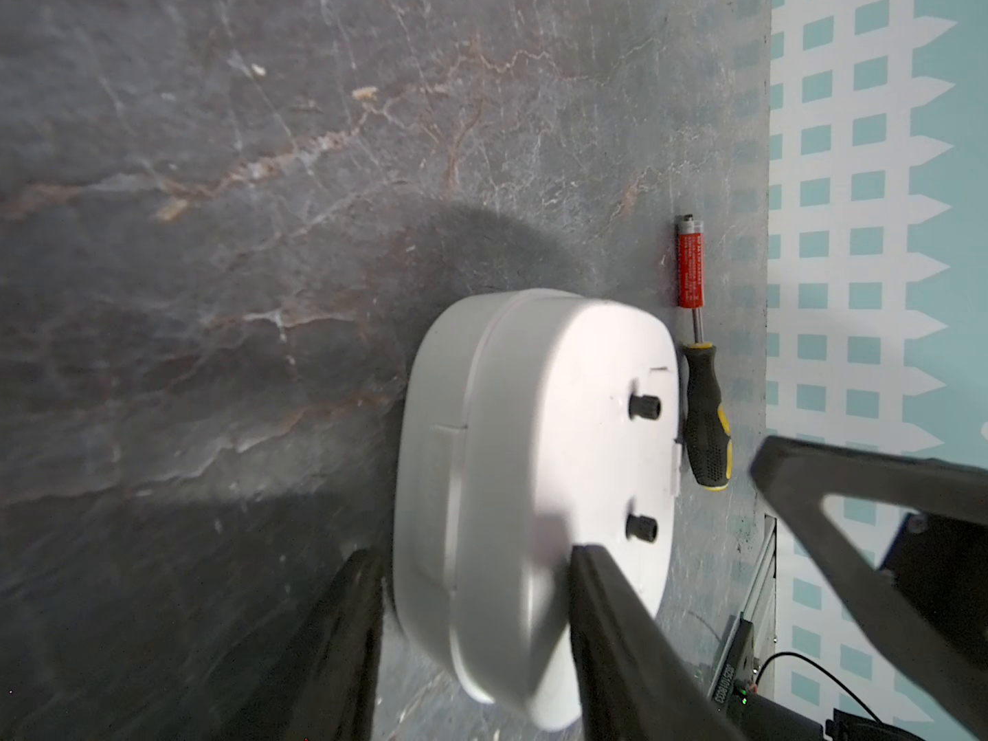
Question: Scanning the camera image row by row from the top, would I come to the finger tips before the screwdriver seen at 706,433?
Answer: no

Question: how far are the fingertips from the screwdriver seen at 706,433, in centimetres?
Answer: 23.4

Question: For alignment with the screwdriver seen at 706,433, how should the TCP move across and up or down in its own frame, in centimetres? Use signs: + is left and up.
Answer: (-14.4, -9.7)

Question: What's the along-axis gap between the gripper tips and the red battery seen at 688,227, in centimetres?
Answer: 20.0

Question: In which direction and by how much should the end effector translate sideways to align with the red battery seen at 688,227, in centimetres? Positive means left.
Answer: -12.9

